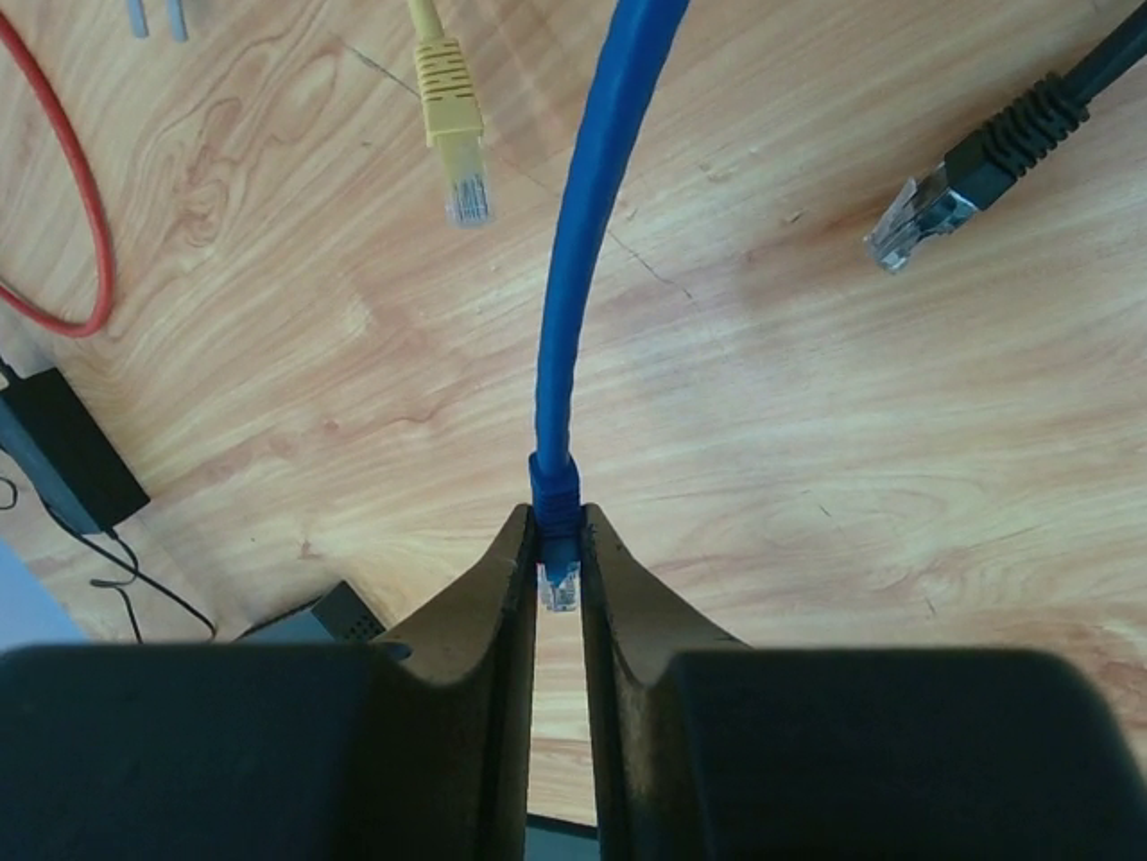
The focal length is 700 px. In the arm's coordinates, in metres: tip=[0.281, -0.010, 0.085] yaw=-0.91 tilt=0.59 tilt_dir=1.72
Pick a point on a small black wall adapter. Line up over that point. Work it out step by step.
Small black wall adapter: pixel (49, 431)
Going straight down, the gripper lands at: (690, 376)
Gap right in the picture ≈ -0.399 m
Gap up in the picture ≈ -0.140 m
Picture right, in the arm's axes = (cos(yaw), sin(yaw)) = (cos(-0.91), sin(-0.91)) = (0.614, -0.790)
Picture up, in the arm's axes = (-sin(yaw), cos(yaw)) = (0.790, 0.614)
Move = gap right × picture right + gap up × picture up = -0.399 × (0.614, -0.790) + (-0.140) × (0.790, 0.614) = (-0.356, 0.229) m
Goal = tip + move = (0.281, -0.010) + (-0.356, 0.229) = (-0.075, 0.219) m
Distance to move = √((-0.356)² + 0.229²) = 0.423 m
Already lined up (within 0.02 m)? 0.423 ≥ 0.02, so no
